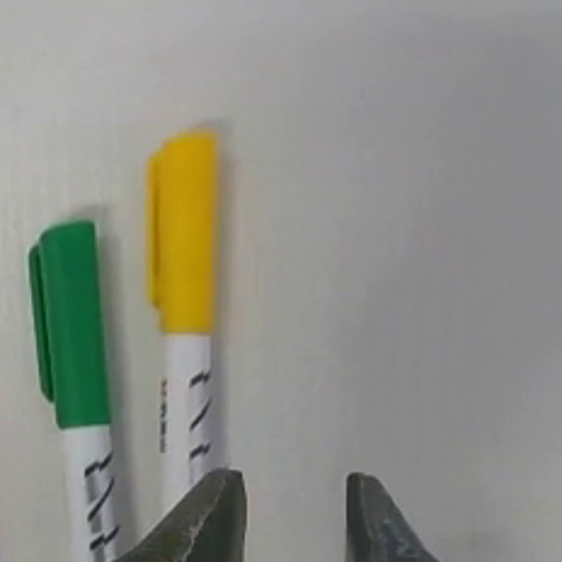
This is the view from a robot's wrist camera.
The side of the image the green cap at pixel (64, 260) must move toward to reach the yellow cap at pixel (182, 170) is the right.
The green cap at pixel (64, 260) is the target; the vertical direction the yellow cap at pixel (182, 170) needs to travel in the image is down.
